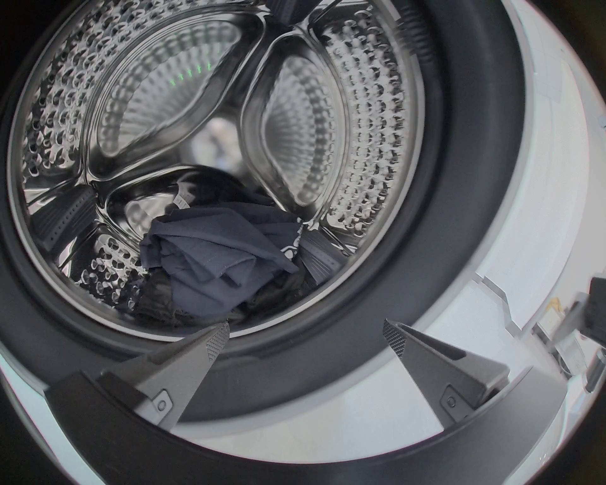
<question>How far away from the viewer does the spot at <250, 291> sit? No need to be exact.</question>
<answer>17cm.</answer>
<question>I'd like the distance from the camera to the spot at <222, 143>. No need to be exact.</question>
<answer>21cm.</answer>
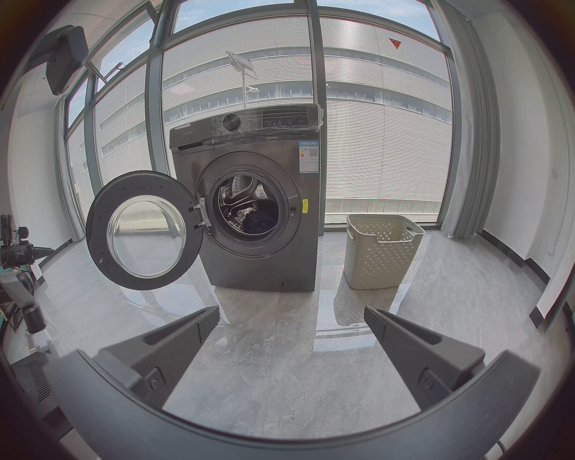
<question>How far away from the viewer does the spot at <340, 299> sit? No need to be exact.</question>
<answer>74cm.</answer>
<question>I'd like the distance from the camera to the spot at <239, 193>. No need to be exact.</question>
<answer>61cm.</answer>
